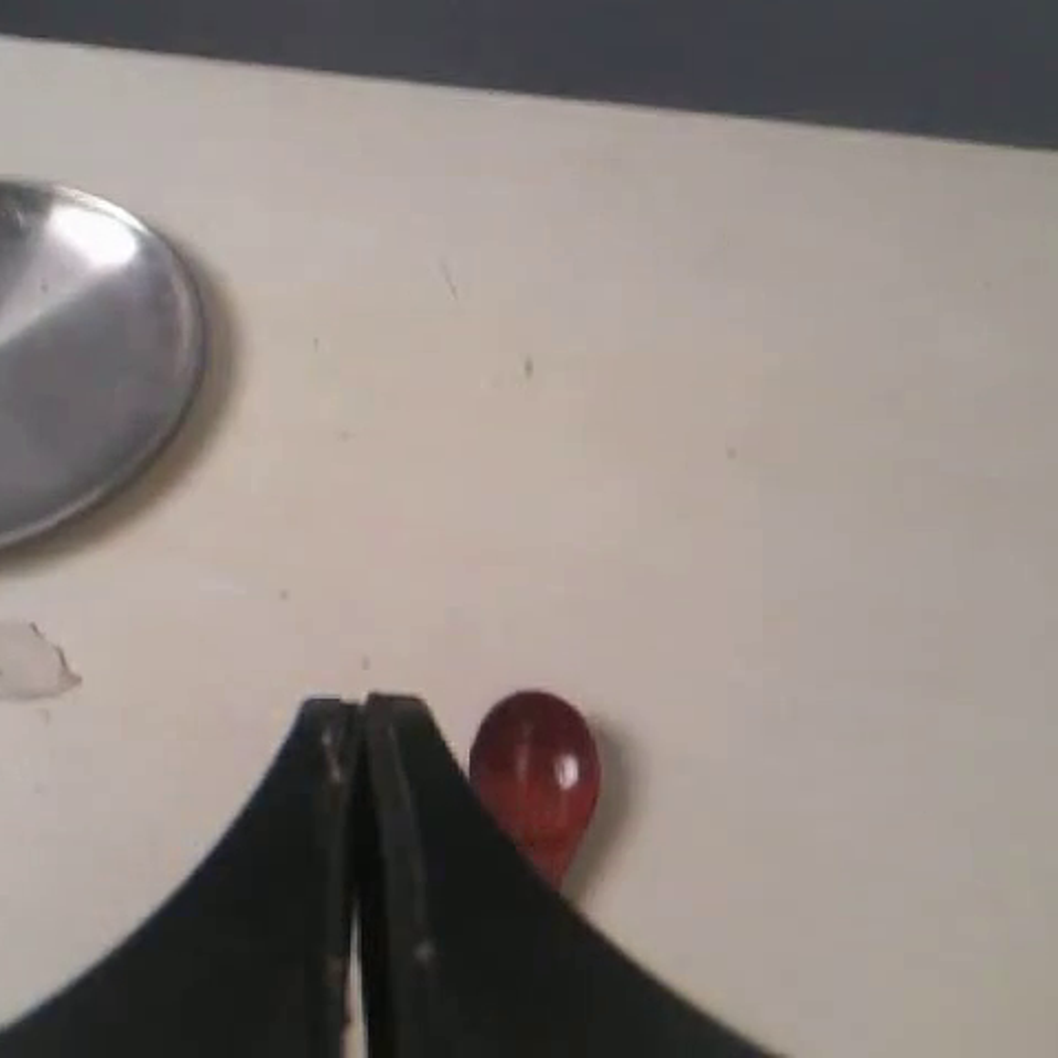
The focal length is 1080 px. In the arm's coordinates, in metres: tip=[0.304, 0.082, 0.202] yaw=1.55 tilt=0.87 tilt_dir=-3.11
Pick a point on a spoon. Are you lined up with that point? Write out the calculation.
Spoon: at (534, 761)
Spot straight below the gripper: (396, 975)
Gap right in the image ≈ 0.042 m
Gap up in the image ≈ 0.058 m
Image right, in the arm's axes = (cos(yaw), sin(yaw)) = (cos(1.55), sin(1.55)) = (0.021, 1.000)
Image up, in the arm's axes = (-sin(yaw), cos(yaw)) = (-1.000, 0.021)
Move = gap right * image right + gap up * image up = 0.042 * (0.021, 1.000) + 0.058 * (-1.000, 0.021) = (-0.057, 0.043) m
New position = tip + move = (0.304, 0.082) + (-0.057, 0.043) = (0.247, 0.125) m
Length of the move = sqrt((-0.057)^2 + 0.043^2) = 0.071 m
Lined up (within 0.02 m)? 0.071 >= 0.02, so no
